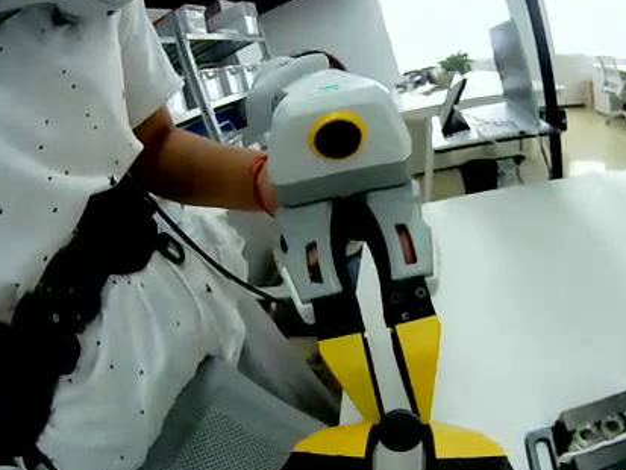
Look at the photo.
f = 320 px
What's the 3D distance the point at [519, 203] to the stopper seen at [402, 429]? Reply in plain English.
About 561 millimeters.

What's the 3D distance the point at [620, 443] to the point at [499, 469]? Reply in plain English.
About 202 millimeters.

What's the 3D distance the point at [302, 43] to the point at [600, 431]? Reply in plain English.
About 4775 millimeters.

What's the 3D distance the point at [253, 414] to the point at [547, 313]? Reply in plain English.
About 346 millimeters.

